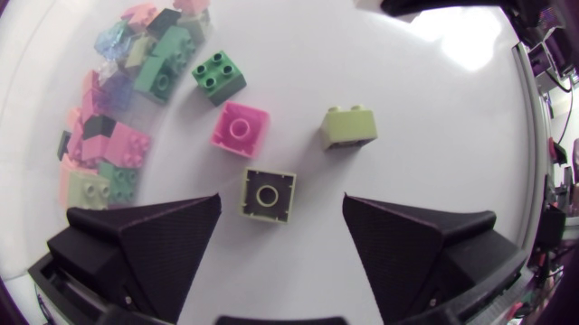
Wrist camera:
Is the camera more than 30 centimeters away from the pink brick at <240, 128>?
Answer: No.
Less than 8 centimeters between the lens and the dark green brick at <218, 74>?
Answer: No.
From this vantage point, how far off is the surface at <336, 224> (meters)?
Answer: Roughly 0.138 meters from the viewpoint.
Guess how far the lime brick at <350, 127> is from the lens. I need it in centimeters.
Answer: Approximately 11.9 centimeters.
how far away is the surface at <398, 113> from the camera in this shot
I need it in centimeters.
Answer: That's 15.1 centimeters.
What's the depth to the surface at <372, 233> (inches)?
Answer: It's about 2.8 inches away.
